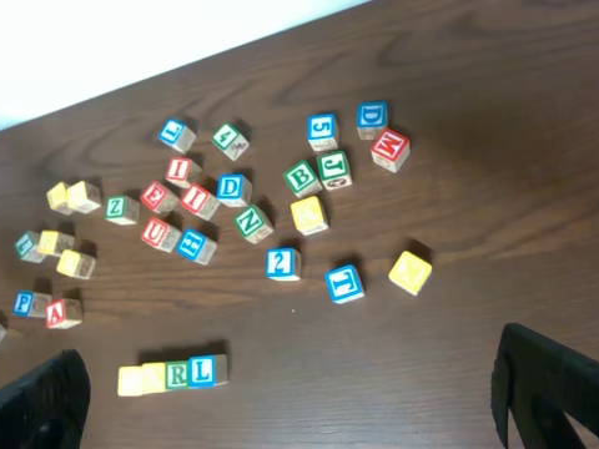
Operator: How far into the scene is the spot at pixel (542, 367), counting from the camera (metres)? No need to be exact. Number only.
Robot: 0.08
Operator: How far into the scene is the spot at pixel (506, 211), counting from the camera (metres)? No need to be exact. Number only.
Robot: 0.41
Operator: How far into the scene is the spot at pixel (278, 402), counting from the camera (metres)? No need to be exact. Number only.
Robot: 0.42
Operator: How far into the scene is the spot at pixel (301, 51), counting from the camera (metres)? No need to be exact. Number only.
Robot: 0.53
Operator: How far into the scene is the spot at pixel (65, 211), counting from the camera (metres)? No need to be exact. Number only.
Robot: 0.55
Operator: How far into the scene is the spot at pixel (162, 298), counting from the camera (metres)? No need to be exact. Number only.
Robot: 0.49
